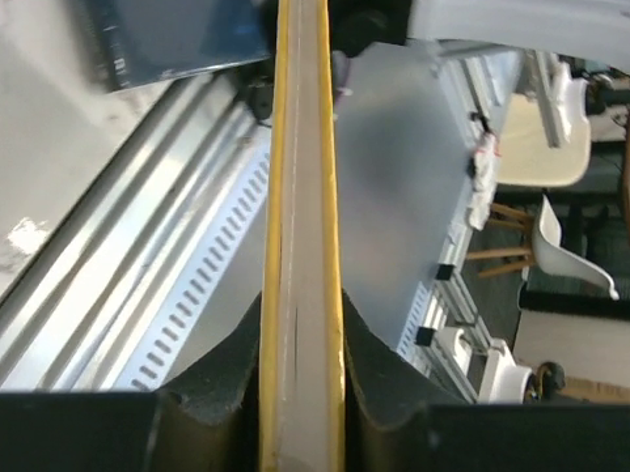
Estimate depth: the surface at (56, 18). Roughly 31.9 cm
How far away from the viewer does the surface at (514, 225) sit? Roughly 323.1 cm
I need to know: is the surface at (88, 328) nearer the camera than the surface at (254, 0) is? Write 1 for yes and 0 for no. 1
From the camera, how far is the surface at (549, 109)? Roughly 130.0 cm
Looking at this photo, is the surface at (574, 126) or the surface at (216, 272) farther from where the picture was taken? The surface at (574, 126)
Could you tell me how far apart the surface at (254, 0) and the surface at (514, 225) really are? Roughly 309.9 cm
